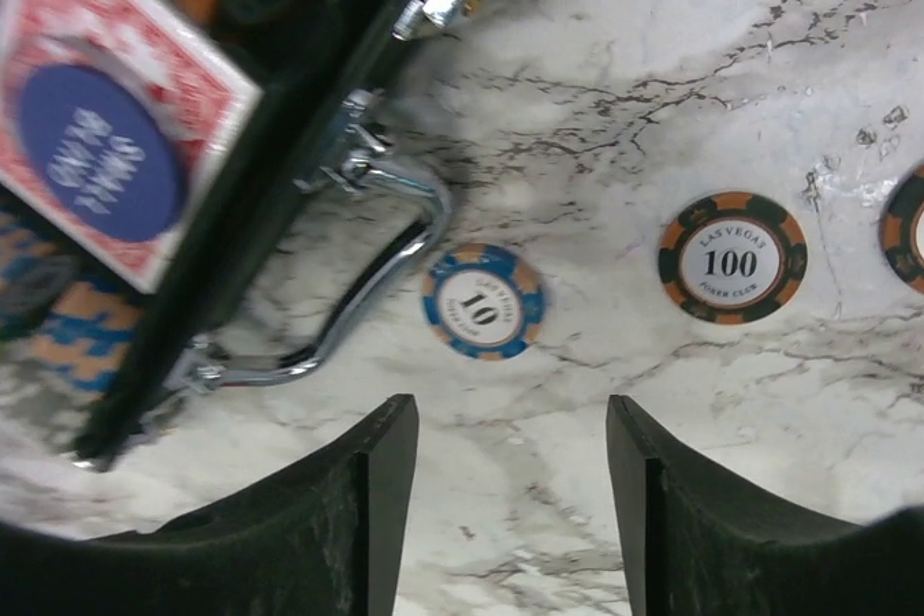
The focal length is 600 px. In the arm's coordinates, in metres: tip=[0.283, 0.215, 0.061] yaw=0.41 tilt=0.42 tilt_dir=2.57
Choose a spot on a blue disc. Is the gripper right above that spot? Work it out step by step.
Blue disc: at (99, 149)
Where the gripper would land: (557, 313)
Error right in the picture ≈ -0.116 m
Error up in the picture ≈ 0.057 m
Picture right, in the arm's axes = (cos(yaw), sin(yaw)) = (cos(0.41), sin(0.41)) = (0.917, 0.399)
Picture up, in the arm's axes = (-sin(yaw), cos(yaw)) = (-0.399, 0.917)
Move = error right * picture right + error up * picture up = -0.116 * (0.917, 0.399) + 0.057 * (-0.399, 0.917) = (-0.129, 0.006) m
Target = tip + move = (0.283, 0.215) + (-0.129, 0.006) = (0.154, 0.221) m
Distance to move = sqrt((-0.129)^2 + 0.006^2) = 0.129 m
Lined up (within 0.02 m)? 0.129 >= 0.02, so no
